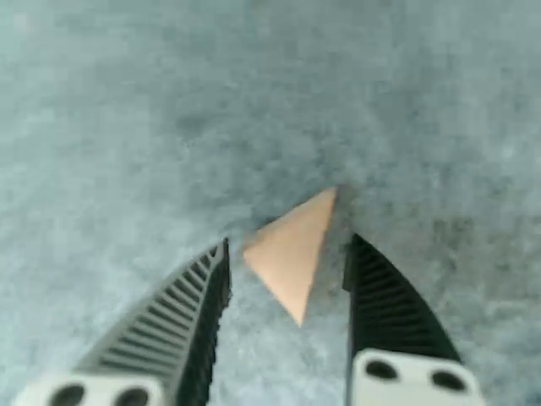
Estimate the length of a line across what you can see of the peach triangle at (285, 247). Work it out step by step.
True span ≈ 2.2 cm
Endpoints: (253, 239), (317, 256)
Span in pixels = √((317 - 253)² + (256 - 239)²) = 66 px
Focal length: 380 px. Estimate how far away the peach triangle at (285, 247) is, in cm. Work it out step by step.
Distance from the camera = focal length × true span / span in pixels = 380 × 2.2 / 66 = 12.7 cm
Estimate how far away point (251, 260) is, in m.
0.125
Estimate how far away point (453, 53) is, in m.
0.106
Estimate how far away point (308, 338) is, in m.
0.140
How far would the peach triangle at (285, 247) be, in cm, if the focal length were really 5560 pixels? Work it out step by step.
Distance from the camera = focal length × true span / span in pixels = 5560 × 2.2 / 66 = 185.3 cm
